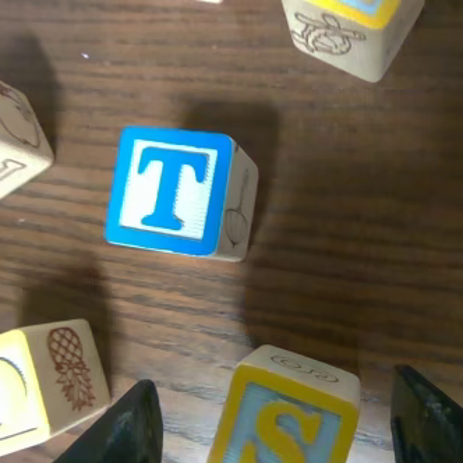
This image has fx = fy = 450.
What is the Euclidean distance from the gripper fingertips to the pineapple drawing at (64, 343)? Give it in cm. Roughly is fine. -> Distance is 7 cm.
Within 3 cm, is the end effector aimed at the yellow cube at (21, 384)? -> no
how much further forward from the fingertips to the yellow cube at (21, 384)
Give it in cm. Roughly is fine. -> Around 2 cm to go.
